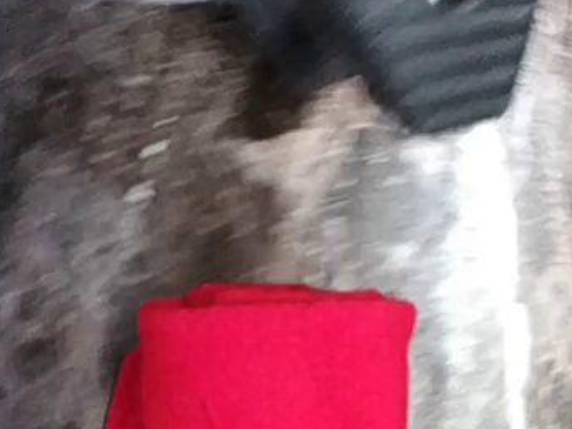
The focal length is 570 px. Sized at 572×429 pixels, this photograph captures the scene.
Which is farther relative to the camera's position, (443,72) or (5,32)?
(5,32)

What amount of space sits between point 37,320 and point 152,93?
0.050 metres

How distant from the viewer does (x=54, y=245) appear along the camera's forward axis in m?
0.105

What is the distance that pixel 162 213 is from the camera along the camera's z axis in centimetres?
10.7

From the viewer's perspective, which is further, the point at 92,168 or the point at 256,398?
the point at 92,168

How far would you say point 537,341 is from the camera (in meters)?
0.108

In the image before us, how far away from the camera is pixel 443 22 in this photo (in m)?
0.059

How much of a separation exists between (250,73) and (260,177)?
0.83 inches

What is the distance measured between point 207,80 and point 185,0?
0.062 feet

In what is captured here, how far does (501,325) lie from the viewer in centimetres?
10.8

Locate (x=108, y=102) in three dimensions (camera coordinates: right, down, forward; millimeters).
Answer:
(-35, -23, 109)

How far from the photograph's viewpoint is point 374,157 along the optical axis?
0.111 m

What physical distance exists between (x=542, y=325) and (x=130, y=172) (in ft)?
0.291

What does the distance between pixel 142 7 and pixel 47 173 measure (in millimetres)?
40

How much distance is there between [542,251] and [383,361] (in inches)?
2.12

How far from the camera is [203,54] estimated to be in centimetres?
11.1

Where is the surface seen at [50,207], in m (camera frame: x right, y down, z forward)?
(-0.046, -0.002, 0.106)

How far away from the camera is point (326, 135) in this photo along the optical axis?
11.1 cm

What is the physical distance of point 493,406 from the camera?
10.6 centimetres

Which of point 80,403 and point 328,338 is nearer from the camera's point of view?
point 328,338

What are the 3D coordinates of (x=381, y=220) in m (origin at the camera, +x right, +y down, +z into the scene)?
(0.018, 0.001, 0.109)
